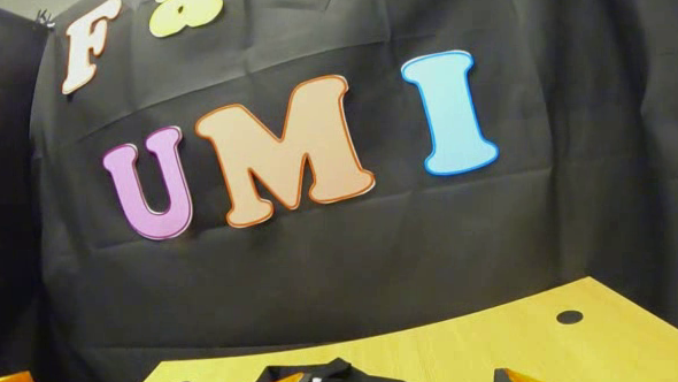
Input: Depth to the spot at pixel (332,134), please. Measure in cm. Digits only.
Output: 83
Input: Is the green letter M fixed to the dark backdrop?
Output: The M is orange-brown, not green.
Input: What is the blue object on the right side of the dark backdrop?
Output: A cut-out letter I.
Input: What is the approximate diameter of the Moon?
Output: About 3,474 kilometres.
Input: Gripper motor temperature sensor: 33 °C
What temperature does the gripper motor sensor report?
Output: The gripper motor sensor reports 33 °C.
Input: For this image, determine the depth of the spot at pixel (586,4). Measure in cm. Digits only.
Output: 71
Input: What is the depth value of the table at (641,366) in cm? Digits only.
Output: 37
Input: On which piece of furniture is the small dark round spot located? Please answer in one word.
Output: Table
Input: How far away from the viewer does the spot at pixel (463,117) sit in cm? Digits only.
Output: 79
